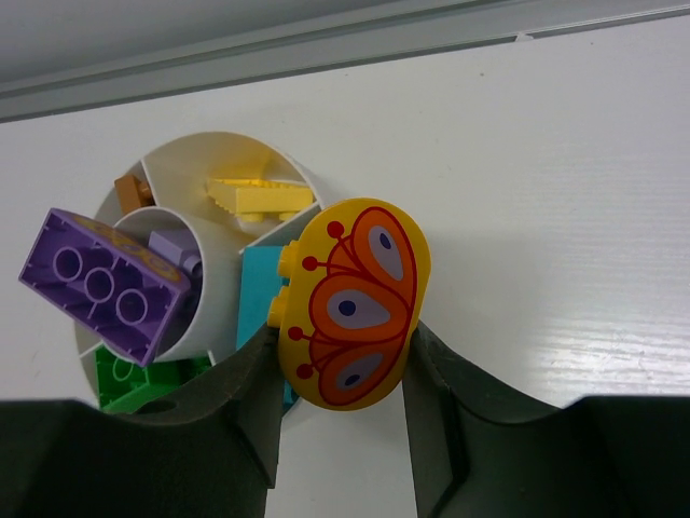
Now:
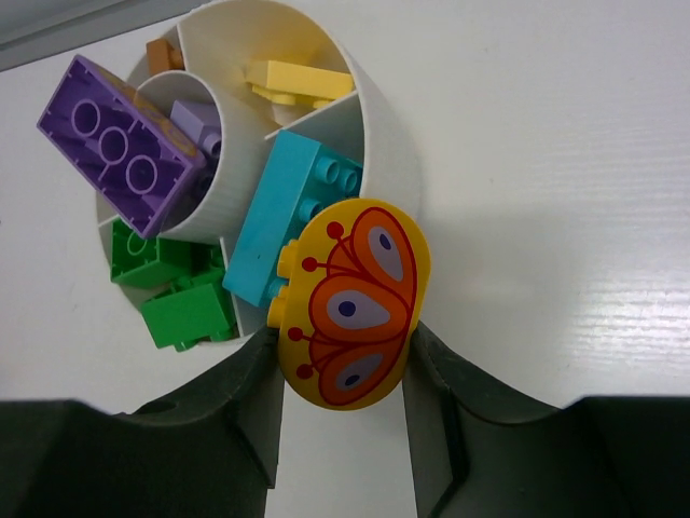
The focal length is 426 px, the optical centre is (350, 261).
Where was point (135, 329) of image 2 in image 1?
hidden
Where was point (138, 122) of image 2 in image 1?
[120, 259]
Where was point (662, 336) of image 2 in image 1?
hidden
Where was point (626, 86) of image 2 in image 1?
[570, 218]
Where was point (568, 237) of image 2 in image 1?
[518, 350]
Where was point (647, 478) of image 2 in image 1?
on the gripper
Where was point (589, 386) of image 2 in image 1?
hidden
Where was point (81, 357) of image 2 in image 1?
hidden
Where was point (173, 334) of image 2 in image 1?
hidden
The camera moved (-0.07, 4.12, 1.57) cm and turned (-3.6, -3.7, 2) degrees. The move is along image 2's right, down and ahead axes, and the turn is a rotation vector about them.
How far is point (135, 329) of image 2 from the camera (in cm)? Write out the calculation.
Same point in image 1: hidden, so can't triangulate
Depth by eye ~ 32.4 cm
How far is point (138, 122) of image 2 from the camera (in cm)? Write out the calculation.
Same point in image 1: (120, 259)
Lens distortion: small
Without the rotation = (120, 259) rotated by (3.6, 3.7, -2) degrees = (154, 240)
Parallax in y = 240 - 122 = 118 px
Pixels from centre = 240 - 261 = -21 px
Depth = (focal length * move down - pixels from centre * move ahead) / parallax = (426 * 4.12 - (-21) * 1.57) / 118 = (1755.12 - (-32.97)) / 118 = 1788.09 / 118 = 15.2 cm
